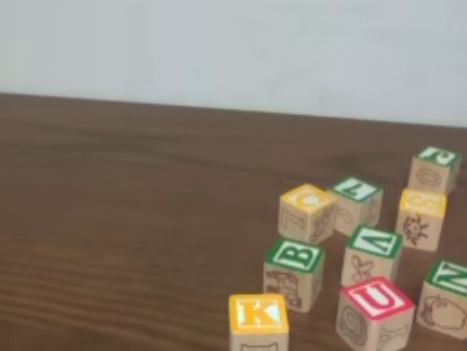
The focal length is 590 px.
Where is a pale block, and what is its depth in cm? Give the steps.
Pixel: (258, 322)
Endpoints: (231, 334), (288, 334)
Size in the image = 288 − 231 = 57 px
Physical size ≈ 2.9 cm
Depth = focal length × physical size / size in the image = 590 × 2.9 / 57 = 30.0 cm
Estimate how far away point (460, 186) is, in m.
0.49
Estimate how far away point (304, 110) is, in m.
0.61
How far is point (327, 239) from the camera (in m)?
0.42
